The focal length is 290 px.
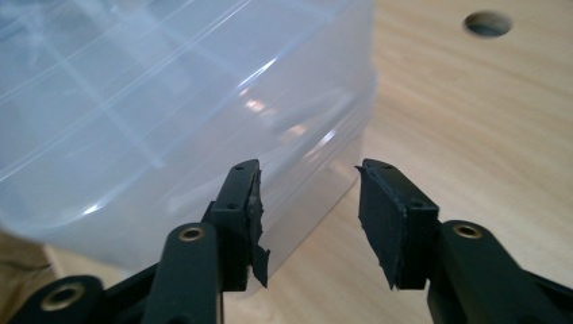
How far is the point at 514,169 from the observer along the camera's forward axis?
0.830ft

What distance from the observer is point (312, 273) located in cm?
23.8

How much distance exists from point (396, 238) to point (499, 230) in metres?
0.213

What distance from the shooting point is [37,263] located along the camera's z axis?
307mm

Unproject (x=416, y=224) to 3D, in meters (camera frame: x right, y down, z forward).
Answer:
(0.032, 0.015, 0.071)

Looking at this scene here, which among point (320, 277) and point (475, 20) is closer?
point (320, 277)

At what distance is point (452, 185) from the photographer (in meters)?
0.256

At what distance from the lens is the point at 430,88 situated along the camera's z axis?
1.027 ft

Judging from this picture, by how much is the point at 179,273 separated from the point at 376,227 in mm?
57

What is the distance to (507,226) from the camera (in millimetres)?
231

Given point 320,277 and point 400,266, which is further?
point 320,277

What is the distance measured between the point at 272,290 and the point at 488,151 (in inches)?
8.96

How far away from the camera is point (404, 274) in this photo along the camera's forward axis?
0.075 metres

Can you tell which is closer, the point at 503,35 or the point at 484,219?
the point at 484,219

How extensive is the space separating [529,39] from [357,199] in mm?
272

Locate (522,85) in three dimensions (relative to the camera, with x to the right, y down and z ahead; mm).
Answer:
(239, -77, 295)

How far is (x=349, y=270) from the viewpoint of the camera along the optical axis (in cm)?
23.4

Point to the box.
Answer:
(168,107)
